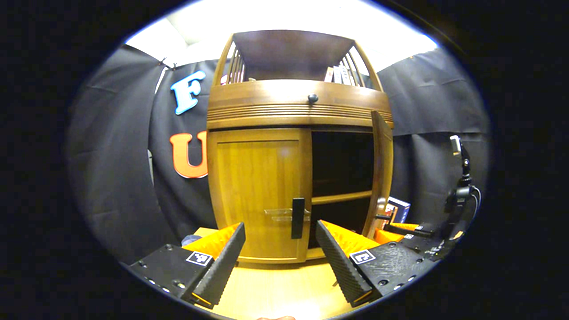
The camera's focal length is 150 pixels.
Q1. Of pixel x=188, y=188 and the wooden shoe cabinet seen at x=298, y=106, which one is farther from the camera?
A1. Pixel x=188, y=188.

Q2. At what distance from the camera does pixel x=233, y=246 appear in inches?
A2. Approximately 3.8in.

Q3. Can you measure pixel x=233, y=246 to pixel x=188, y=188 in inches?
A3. Approximately 31.9in.

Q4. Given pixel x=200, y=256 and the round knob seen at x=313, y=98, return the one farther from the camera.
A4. The round knob seen at x=313, y=98.

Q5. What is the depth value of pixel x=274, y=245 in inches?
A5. Approximately 14.1in.

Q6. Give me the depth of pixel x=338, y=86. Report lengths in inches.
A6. Approximately 13.0in.

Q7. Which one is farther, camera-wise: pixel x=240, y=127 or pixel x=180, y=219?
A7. Pixel x=180, y=219.

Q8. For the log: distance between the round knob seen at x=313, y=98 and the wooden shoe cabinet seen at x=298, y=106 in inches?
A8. Approximately 1.8in.

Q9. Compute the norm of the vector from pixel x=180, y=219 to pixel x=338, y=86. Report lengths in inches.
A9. Approximately 45.2in.

